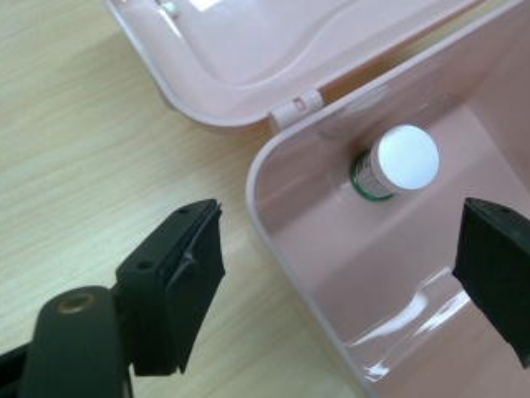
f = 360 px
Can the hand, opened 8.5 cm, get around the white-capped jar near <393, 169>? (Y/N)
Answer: Y.
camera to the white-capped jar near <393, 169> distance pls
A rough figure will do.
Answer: 0.21 m.
